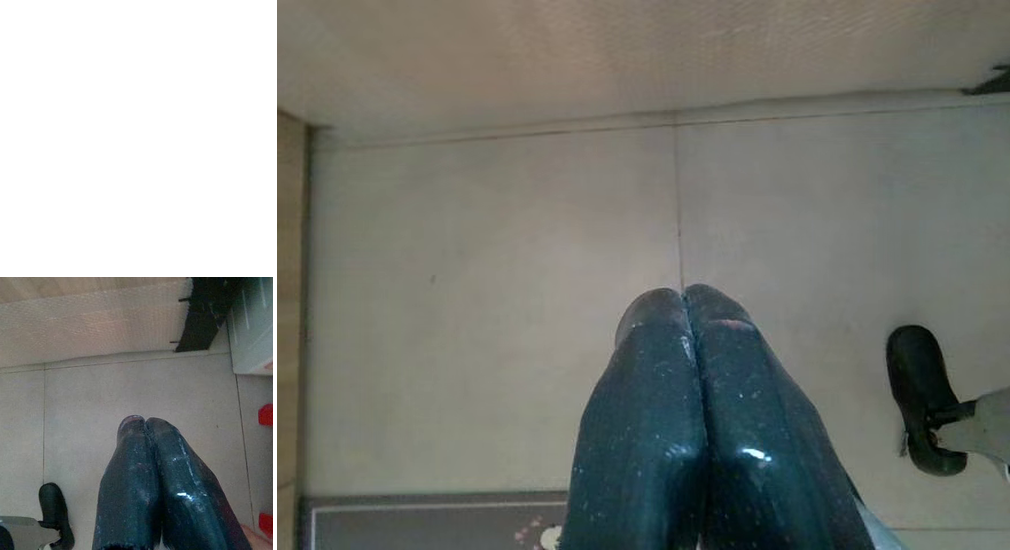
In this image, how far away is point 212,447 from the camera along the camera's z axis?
65.9 centimetres

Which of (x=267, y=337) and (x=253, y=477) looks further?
(x=253, y=477)

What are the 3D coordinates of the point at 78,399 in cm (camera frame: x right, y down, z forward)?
(-17.9, -4.3, 68.4)

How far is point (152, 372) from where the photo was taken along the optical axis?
68.2 cm

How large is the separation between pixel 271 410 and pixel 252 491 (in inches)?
8.98

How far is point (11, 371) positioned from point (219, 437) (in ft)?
2.23

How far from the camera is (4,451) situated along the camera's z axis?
2.224 feet

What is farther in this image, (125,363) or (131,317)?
(125,363)

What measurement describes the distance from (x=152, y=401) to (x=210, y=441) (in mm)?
201

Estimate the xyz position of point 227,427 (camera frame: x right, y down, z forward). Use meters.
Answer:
(0.257, 0.039, 0.661)

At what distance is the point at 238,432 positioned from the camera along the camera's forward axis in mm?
659

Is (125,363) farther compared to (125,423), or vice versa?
(125,363)

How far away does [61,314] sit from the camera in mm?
464

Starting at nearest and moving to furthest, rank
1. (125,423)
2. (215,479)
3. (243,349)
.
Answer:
(215,479) < (125,423) < (243,349)

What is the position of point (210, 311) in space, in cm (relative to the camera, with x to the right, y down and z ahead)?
(15.6, -21.5, 48.3)

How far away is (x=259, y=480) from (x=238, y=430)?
14.5cm

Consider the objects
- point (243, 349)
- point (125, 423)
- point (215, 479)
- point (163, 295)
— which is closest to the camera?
point (215, 479)

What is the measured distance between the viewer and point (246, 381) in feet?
2.21

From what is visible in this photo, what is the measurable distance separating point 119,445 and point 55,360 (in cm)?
70.8

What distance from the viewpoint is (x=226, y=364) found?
676 mm

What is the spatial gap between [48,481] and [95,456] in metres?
0.16

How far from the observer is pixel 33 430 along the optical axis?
26.79 inches

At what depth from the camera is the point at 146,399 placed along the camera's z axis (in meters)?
0.67
